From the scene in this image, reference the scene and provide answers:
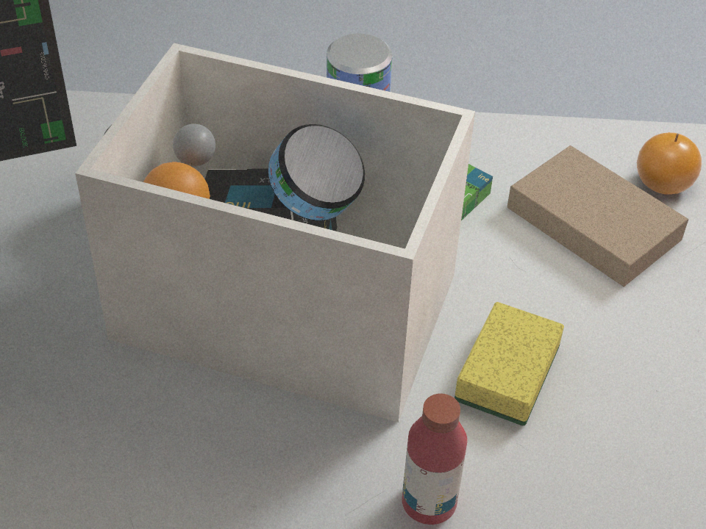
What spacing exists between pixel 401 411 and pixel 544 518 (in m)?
0.16

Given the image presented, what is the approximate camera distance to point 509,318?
44.58 inches

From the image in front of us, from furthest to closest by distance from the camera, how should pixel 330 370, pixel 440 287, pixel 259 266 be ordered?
pixel 440 287 > pixel 330 370 > pixel 259 266

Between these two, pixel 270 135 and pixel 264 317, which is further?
pixel 270 135

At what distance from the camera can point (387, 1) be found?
2.81 metres

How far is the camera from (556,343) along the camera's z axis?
3.654 feet

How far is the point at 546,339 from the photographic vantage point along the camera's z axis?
111.5cm

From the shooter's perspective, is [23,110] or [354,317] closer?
[354,317]

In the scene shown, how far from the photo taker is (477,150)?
1.35m

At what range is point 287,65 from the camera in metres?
2.63

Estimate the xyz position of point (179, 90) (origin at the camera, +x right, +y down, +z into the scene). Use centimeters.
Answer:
(-17.0, -17.1, 113.4)

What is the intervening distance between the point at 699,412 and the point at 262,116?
1.664 feet

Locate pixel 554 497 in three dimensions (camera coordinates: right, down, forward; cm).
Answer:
(18.0, 20.8, 103.2)

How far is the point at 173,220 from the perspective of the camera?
98.7 cm

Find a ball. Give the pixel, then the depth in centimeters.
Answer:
[194,145], 106.9 centimeters

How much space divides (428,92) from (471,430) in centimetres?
158.7

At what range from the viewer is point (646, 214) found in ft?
4.07

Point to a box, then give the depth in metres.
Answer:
(597,214), 1.237 metres

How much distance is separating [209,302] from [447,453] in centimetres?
26.3
